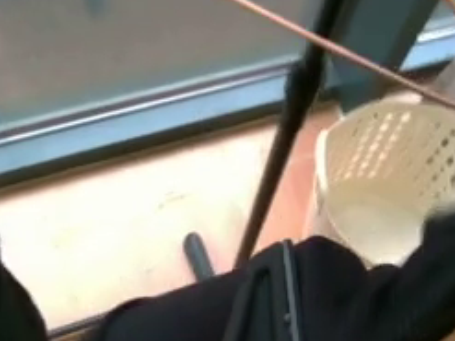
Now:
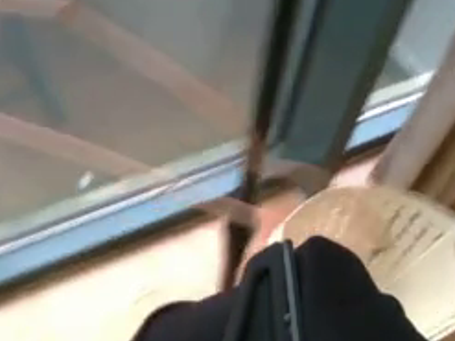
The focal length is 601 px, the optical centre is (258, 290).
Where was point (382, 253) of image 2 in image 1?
[425, 179]
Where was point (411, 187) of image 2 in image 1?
out of view
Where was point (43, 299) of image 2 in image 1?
[63, 194]
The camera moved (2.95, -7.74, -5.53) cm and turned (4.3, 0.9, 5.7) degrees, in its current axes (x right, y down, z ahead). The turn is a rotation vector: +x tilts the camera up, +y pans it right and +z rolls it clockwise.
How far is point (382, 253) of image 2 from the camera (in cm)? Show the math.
Match in image 1: (425, 179)
Lens distortion: small
Without the rotation = (425, 179) rotated by (-4.3, -0.9, -5.7) degrees = (404, 210)
Parallax in y = 210 - 253 = -43 px
Pixels from centre = 210 - 290 = -80 px
Depth = (focal length * move down - pixels from centre * move ahead) / parallax = (601 * (-7.74) - (-80) * (-5.53)) / (-43) = (-4651.74 - 442.4) / (-43) = -5094.14 / (-43) = 118.5 cm
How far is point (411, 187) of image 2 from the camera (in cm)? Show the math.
Match in image 1: out of view, so can't triangulate
Estimated depth ~ 113.2 cm
